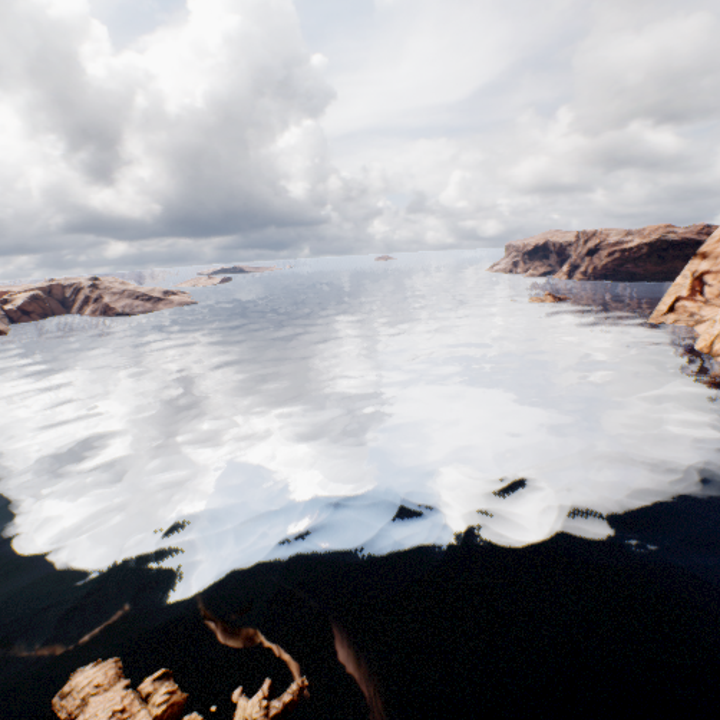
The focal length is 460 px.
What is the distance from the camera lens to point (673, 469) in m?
33.0

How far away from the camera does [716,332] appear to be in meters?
59.2

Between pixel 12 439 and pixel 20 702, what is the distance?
3347 centimetres

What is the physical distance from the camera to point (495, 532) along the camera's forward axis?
27147mm

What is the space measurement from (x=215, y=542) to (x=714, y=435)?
3827 centimetres

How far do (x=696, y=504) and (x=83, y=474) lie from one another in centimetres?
4303

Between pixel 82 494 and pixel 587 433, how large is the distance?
3968 cm

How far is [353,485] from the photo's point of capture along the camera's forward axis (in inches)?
1294

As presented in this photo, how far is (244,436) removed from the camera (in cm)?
4195

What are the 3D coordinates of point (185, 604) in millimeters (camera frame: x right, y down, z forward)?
(-8583, 11932, 22729)

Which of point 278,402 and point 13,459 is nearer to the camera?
point 13,459

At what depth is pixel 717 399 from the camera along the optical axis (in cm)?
4497

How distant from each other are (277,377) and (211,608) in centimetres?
3854

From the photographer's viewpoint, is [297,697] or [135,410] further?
[135,410]

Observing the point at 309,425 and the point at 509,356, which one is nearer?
the point at 309,425

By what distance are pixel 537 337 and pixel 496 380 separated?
23.8 metres

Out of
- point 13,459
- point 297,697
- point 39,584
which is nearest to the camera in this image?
point 297,697

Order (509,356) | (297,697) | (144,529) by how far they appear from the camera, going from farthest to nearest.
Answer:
(509,356) → (144,529) → (297,697)

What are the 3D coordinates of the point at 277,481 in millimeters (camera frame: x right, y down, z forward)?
(-6141, 8857, 33912)

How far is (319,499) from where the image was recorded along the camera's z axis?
3130cm

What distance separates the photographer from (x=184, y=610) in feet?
73.4

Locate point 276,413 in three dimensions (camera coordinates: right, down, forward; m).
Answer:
(-8.72, 5.48, 47.05)

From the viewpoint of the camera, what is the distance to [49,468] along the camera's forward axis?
37602mm
